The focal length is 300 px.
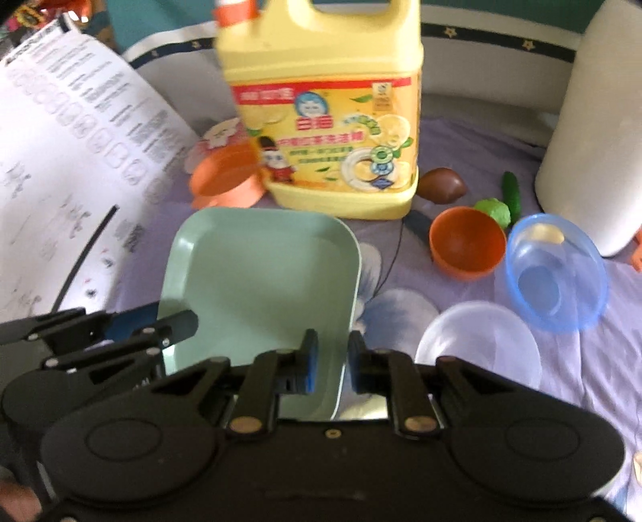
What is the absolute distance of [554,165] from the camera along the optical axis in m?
0.233

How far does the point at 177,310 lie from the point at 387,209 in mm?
197

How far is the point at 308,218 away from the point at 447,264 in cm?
11.6

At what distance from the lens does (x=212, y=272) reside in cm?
18.5

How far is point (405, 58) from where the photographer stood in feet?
0.488

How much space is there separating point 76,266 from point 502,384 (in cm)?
44.2

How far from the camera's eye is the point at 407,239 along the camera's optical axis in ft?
0.895

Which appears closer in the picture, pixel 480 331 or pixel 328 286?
pixel 328 286

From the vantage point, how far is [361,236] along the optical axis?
0.283m

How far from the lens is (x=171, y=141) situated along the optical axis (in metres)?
0.430

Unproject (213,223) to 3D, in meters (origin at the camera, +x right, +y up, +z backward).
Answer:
(-0.081, 0.029, -0.191)

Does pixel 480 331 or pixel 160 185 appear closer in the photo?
pixel 480 331

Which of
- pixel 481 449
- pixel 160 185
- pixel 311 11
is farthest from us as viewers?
pixel 160 185

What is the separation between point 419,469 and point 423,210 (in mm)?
271

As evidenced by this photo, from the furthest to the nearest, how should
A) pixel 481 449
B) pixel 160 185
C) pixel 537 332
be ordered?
pixel 160 185 → pixel 537 332 → pixel 481 449

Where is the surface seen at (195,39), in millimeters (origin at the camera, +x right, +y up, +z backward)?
(-209, 346, -321)

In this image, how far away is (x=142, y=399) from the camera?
56mm

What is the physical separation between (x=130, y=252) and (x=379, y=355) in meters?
0.396

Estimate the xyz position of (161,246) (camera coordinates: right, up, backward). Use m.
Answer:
(-0.203, 0.022, -0.315)

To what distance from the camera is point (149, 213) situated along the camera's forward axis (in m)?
0.383

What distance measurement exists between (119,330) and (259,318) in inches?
4.06

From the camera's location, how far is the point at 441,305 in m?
0.235

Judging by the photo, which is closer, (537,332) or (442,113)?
(537,332)
